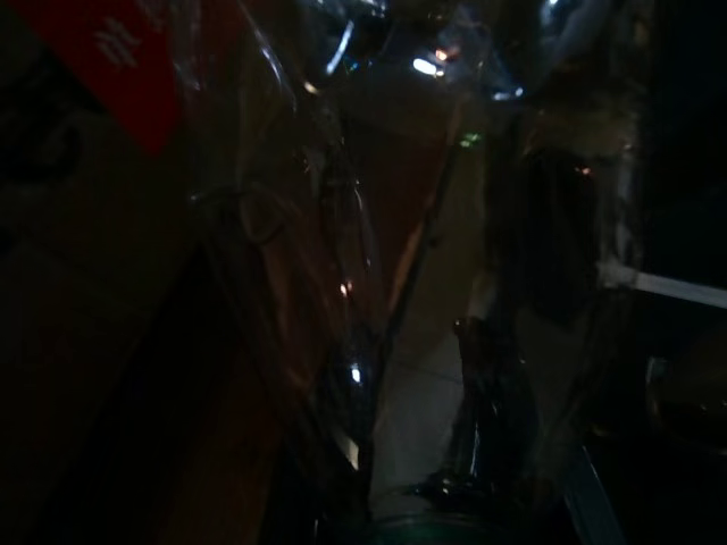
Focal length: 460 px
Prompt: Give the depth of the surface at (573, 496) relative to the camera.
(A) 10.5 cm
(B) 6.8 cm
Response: B

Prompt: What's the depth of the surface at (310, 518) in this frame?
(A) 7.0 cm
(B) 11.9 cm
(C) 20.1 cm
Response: A

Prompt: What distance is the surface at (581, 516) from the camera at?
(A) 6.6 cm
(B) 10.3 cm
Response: A

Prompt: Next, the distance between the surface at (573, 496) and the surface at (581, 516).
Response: 0.3 cm.

